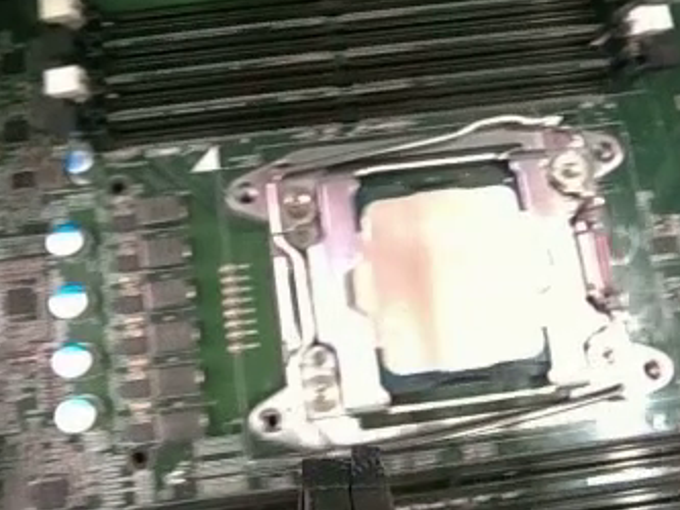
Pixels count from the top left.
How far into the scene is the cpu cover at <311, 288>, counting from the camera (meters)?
Approx. 0.199 m

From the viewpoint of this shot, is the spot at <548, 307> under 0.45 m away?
Yes

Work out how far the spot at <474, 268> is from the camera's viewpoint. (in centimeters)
Approx. 20.0 cm

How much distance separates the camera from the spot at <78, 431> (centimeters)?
Approx. 18.8 cm

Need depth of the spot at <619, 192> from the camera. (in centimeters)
Approx. 21.3 cm

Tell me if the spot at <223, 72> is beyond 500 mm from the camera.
No

